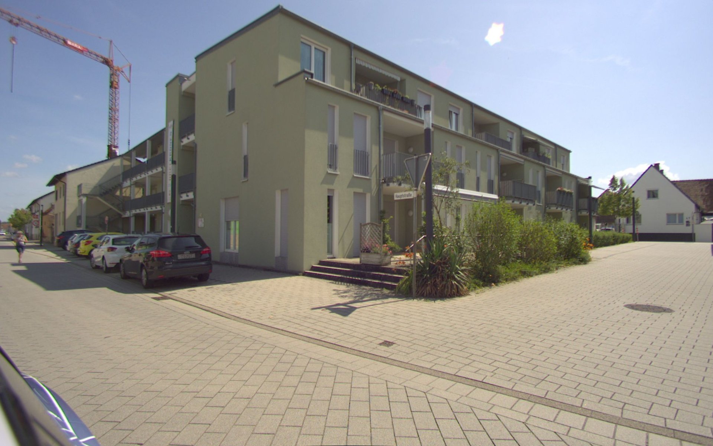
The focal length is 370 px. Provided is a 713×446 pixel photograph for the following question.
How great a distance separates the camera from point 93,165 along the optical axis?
38679 millimetres

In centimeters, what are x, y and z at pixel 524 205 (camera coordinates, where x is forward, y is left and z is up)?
(2248, -1050, 98)

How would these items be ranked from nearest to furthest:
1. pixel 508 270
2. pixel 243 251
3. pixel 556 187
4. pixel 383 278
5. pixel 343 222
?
pixel 383 278 < pixel 508 270 < pixel 343 222 < pixel 243 251 < pixel 556 187

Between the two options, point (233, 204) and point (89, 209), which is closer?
point (233, 204)

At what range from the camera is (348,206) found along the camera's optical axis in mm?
13308

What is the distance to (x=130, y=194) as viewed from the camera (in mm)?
40864

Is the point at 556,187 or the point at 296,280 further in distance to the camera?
the point at 556,187

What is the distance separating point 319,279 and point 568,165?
33182 millimetres

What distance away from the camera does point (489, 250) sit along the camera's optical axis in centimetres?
1024

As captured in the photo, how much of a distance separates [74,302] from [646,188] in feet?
181

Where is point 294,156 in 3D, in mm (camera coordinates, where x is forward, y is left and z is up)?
(12504, 1915, 2134)

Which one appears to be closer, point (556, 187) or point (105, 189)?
point (556, 187)

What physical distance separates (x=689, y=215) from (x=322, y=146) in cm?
4853

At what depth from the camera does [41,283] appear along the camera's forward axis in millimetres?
11611

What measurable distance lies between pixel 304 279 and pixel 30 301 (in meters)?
6.50

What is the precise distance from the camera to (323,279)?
11218mm

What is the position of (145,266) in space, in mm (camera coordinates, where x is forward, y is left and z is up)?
(10580, 5870, -1245)

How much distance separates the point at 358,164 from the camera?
550 inches

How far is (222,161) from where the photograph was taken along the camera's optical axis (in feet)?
54.3

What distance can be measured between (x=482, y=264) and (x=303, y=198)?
19.0 feet

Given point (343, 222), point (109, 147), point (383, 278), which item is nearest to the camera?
point (383, 278)

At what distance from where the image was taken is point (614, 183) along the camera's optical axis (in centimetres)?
3546

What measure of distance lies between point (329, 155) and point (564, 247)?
9.46m
